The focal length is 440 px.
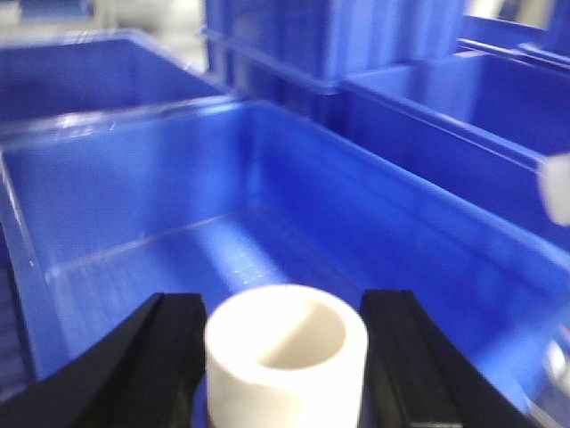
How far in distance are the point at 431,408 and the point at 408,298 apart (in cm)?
3.6

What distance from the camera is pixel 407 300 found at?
0.331ft

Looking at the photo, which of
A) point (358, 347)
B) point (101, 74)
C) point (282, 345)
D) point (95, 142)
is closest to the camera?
point (358, 347)

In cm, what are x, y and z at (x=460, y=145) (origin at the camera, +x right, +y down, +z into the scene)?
(21.7, -5.7, 51.7)

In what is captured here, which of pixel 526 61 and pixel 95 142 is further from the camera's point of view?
pixel 526 61

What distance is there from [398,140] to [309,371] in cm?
54.3

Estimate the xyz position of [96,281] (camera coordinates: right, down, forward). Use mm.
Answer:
(-206, 100, 503)

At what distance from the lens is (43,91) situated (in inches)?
33.44

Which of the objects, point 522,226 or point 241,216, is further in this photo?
point 241,216

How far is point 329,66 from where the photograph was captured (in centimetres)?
66.0

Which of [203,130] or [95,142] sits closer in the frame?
[95,142]

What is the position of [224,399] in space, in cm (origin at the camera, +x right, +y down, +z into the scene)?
(-1.0, 4.1, 8.8)

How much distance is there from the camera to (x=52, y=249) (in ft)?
1.639

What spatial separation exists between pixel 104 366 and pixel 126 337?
11 millimetres

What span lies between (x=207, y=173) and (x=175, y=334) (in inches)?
19.63

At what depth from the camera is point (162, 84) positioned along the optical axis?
81.2 centimetres

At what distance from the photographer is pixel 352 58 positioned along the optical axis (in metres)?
0.673

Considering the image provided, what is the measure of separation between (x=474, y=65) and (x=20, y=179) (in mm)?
746

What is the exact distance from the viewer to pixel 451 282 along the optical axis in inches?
15.68

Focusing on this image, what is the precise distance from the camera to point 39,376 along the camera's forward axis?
233 millimetres

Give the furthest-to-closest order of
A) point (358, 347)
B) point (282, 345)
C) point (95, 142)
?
point (95, 142), point (282, 345), point (358, 347)

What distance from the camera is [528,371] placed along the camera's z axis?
30.6cm

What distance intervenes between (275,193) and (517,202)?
0.972ft
